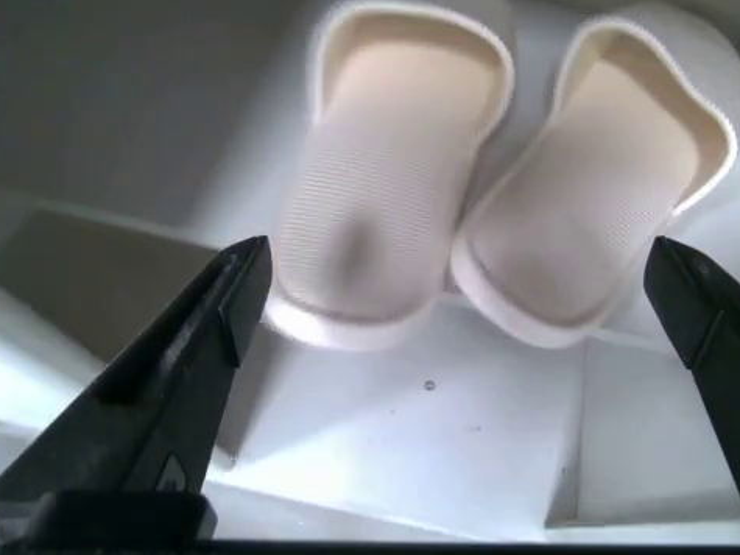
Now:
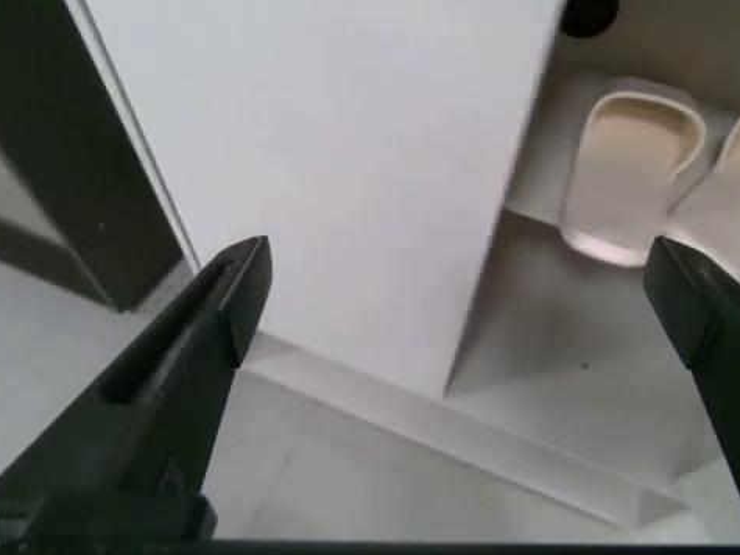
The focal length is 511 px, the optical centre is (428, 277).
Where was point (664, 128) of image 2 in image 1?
[463, 54]
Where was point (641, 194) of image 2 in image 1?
[417, 187]
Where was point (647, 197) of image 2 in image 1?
[427, 192]
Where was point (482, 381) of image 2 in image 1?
[286, 436]
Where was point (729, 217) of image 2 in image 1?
[565, 213]
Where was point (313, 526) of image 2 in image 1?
out of view
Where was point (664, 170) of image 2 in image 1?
[458, 137]
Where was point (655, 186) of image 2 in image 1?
[441, 169]
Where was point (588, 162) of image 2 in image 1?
[325, 138]
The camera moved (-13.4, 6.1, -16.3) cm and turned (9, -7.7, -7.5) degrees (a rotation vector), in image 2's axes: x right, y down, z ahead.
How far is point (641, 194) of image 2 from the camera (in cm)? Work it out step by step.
In image 1: (417, 187)
Lens distortion: small
With the camera's turn undone = (417, 187) rotated by (-9, 7.7, 7.5) degrees = (492, 272)
Shift in x = 492 - 641 = -149 px
Pixels from centre = 492 - 428 = 64 px
Depth = (focal length * move right - pixels from centre * move ahead) / shift = (511 * (-13.4) - 64 * (-16.3)) / (-149) = (-6847.4 - (-1043.2)) / (-149) = -5804.2 / (-149) = 39.0 cm
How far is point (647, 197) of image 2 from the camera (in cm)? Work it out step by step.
In image 1: (427, 192)
Lens distortion: small
With the camera's turn undone = (427, 192) rotated by (-9, 7.7, 7.5) degrees = (501, 278)
Shift in x = 501 - 647 = -146 px
Pixels from centre = 501 - 428 = 73 px
Depth = (focal length * move right - pixels from centre * move ahead) / shift = (511 * (-13.4) - 73 * (-16.3)) / (-146) = (-6847.4 - (-1189.9)) / (-146) = -5657.5 / (-146) = 38.8 cm
